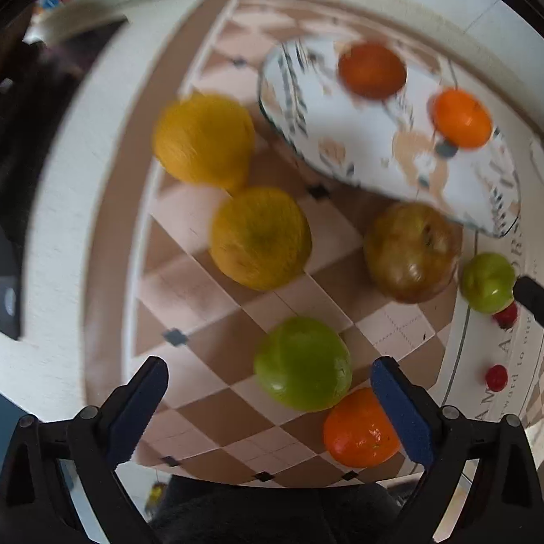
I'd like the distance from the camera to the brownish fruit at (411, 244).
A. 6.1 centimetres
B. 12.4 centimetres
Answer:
B
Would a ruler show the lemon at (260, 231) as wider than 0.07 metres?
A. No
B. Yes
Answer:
A
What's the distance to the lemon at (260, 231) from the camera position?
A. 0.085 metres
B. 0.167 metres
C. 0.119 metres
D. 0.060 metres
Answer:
C
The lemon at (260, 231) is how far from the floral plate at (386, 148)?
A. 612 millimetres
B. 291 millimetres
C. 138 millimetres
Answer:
C
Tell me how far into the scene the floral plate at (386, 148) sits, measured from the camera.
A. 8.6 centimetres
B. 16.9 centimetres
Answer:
B
